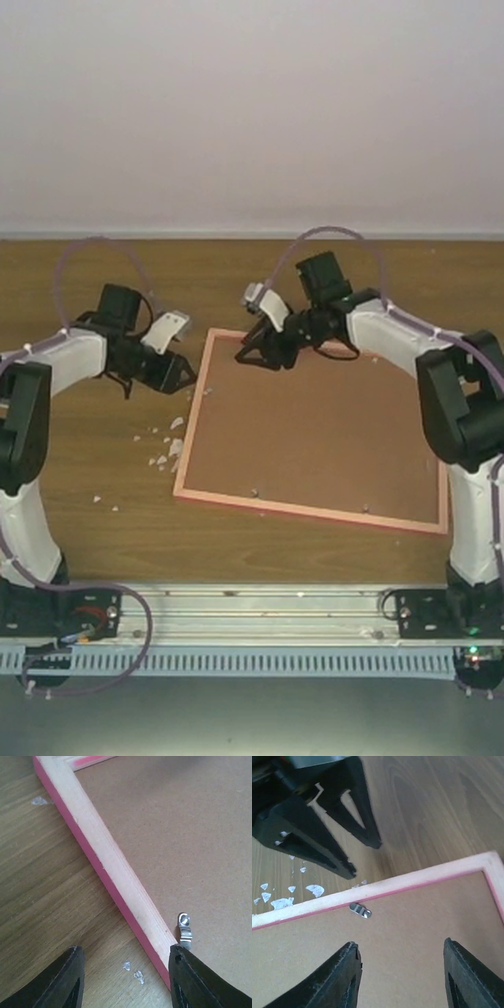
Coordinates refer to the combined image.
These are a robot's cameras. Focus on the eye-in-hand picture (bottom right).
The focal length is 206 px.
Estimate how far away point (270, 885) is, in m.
0.264
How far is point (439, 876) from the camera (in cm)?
19.0
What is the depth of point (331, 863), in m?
0.178
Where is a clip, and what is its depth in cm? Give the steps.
Pixel: (360, 910)
Endpoints: (349, 904), (370, 916)
Apparent size = sqrt((370 - 349)^2 + (916 - 904)^2) = 24 px
Actual size ≈ 2.4 cm
Depth = focal length * actual size / apparent size = 206 * 2.4 / 24 = 20.6 cm
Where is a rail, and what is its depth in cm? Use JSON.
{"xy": [411, 884], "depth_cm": 19.4}
